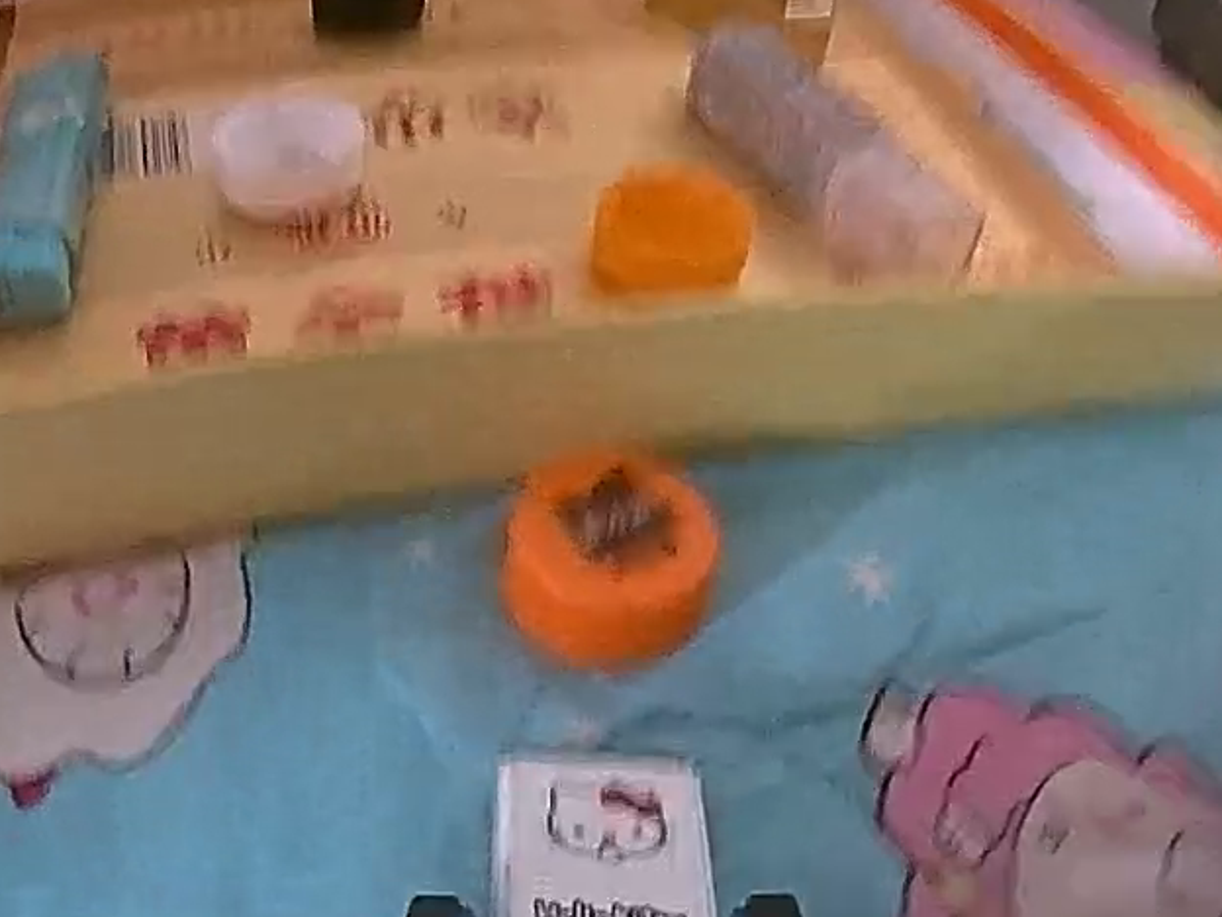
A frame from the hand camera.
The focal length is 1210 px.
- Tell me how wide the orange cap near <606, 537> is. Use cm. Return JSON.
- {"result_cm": 2.9}
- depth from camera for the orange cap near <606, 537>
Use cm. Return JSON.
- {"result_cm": 16.5}
